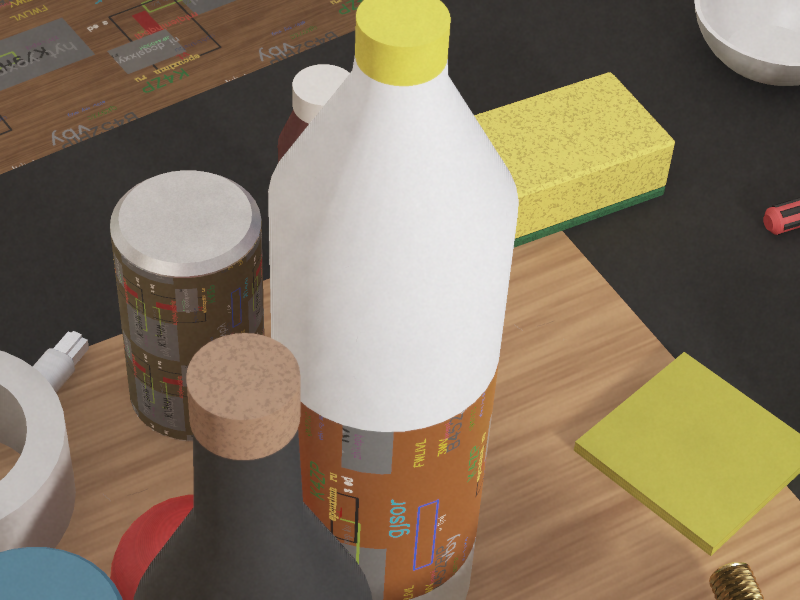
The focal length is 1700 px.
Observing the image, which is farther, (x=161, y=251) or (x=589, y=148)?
(x=589, y=148)

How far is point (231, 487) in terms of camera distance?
0.460m

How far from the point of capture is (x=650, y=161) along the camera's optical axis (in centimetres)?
91.3

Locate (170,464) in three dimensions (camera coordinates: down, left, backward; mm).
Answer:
(78, 108, -801)

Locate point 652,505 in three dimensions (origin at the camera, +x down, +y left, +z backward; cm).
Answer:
(9.6, -11.8, -79.1)

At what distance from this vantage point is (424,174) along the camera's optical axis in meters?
0.554

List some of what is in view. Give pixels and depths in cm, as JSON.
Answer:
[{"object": "can", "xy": [182, 283], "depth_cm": 72.5}, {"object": "bottle", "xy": [395, 303], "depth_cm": 57.1}]

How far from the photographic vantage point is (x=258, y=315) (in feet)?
2.540

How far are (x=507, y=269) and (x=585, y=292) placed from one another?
29.4 cm

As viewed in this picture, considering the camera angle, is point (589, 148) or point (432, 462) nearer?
point (432, 462)

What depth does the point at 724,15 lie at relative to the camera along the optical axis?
1035 millimetres

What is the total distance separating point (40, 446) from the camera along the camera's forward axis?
2.444 ft

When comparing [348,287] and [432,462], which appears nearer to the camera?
[348,287]

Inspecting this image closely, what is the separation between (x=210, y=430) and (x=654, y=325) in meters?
0.467

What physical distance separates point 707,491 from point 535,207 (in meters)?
0.184

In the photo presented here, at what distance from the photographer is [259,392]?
44.4 cm

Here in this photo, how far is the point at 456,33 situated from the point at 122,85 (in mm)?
1470

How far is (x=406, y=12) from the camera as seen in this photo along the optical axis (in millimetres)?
540
